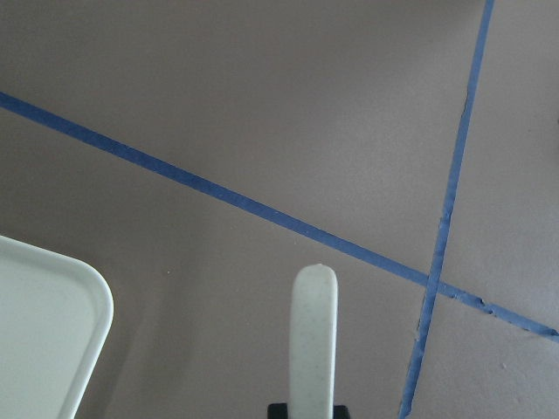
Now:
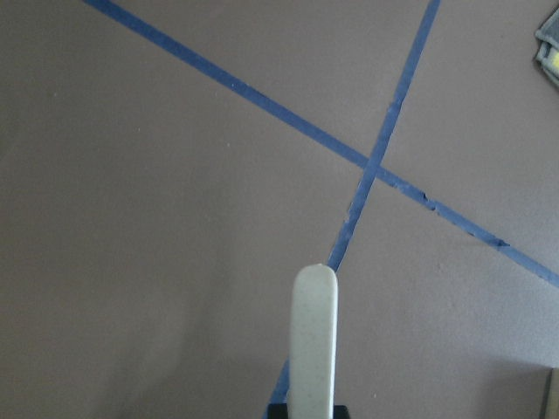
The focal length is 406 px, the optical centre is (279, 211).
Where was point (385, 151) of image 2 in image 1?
[442, 265]
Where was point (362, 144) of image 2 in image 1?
[420, 263]
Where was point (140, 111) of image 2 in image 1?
[233, 271]
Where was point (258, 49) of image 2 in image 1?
[322, 193]
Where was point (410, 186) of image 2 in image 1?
[467, 294]
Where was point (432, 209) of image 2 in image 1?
[490, 312]
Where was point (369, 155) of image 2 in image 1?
[428, 272]
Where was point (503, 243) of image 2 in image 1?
[555, 333]
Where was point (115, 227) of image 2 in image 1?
[226, 382]
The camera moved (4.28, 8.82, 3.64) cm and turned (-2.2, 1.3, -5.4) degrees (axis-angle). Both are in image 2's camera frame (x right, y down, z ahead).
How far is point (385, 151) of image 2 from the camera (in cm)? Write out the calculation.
Same point in image 1: (442, 265)
Lens distortion: small
Corrected for the turn = (442, 265) rotated by (2.2, -1.3, 5.4) degrees = (426, 263)
Parallax in y = 263 - 151 = 112 px
Pixels from centre = 263 - 211 = 52 px
Depth = (focal length * move down - pixels from centre * move ahead) / parallax = (406 * 8.82 - 52 * 3.64) / 112 = (3580.92 - 189.28) / 112 = 3391.64 / 112 = 30.3 cm
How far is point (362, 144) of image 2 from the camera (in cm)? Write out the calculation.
Same point in image 1: (420, 263)
Lens distortion: small
Corrected for the turn = (420, 263) rotated by (2.2, -1.3, 5.4) degrees = (404, 259)
Parallax in y = 259 - 144 = 115 px
Pixels from centre = 259 - 211 = 48 px
Depth = (focal length * move down - pixels from centre * move ahead) / parallax = (406 * 8.82 - 48 * 3.64) / 115 = (3580.92 - 174.72) / 115 = 3406.2 / 115 = 29.6 cm
